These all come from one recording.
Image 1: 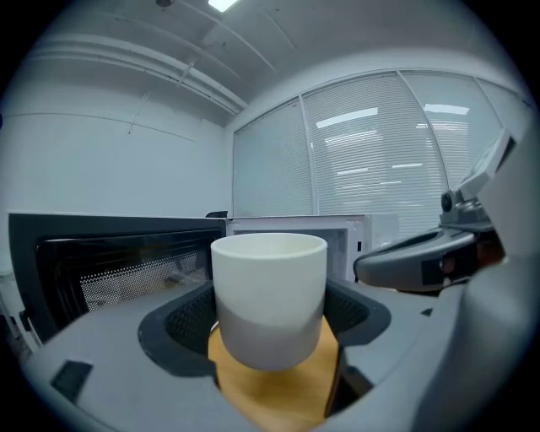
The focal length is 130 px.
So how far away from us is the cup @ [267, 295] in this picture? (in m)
around 0.05 metres
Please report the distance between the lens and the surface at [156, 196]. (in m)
around 1.19 metres
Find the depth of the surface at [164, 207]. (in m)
around 1.27 metres
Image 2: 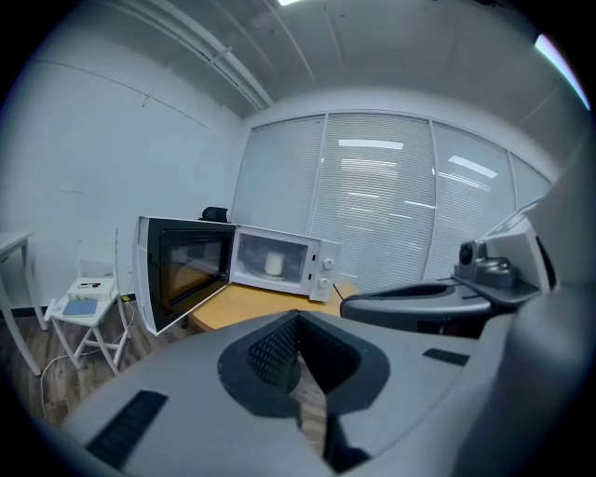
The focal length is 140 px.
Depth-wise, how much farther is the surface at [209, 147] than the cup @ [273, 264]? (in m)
around 0.90 metres
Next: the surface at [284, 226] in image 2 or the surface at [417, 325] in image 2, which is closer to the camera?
the surface at [417, 325] in image 2
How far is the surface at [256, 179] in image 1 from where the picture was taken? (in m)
around 1.54 metres
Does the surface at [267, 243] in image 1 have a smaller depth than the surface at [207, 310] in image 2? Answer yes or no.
yes
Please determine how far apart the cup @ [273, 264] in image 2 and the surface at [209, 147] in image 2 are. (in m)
around 1.97 metres
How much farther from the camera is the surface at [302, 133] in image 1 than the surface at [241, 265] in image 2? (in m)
0.51 metres
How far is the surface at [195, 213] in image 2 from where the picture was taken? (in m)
around 1.56 metres
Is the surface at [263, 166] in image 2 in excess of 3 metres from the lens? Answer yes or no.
no
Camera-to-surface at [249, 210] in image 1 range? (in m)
around 1.62 metres
